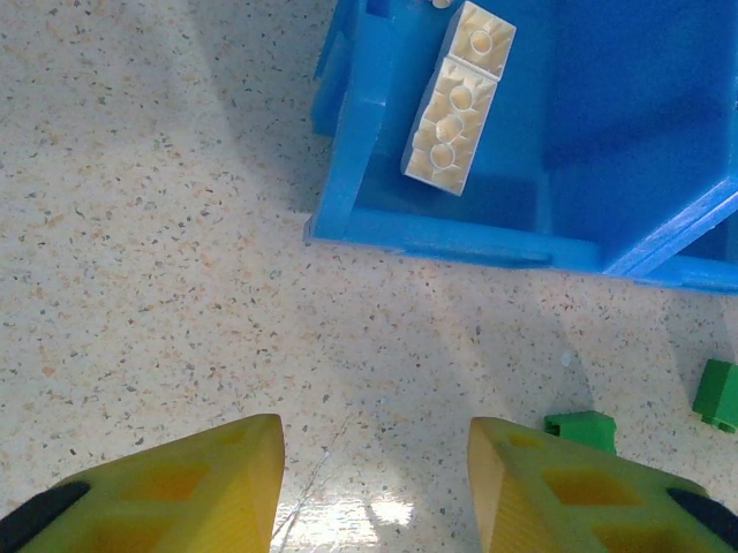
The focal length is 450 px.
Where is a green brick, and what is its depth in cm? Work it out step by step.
Position in the image: (582, 429)
Edge pixels: (549, 414), (615, 436)
Apparent size = √((615 - 549)² + (436 - 414)²) = 70 px
True size ≈ 4.0 cm
Distance from the camera = focal length × true size / apparent size = 450 × 4.0 / 70 = 25.7 cm
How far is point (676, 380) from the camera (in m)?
0.299
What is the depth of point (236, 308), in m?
0.226
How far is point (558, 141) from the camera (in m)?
0.253
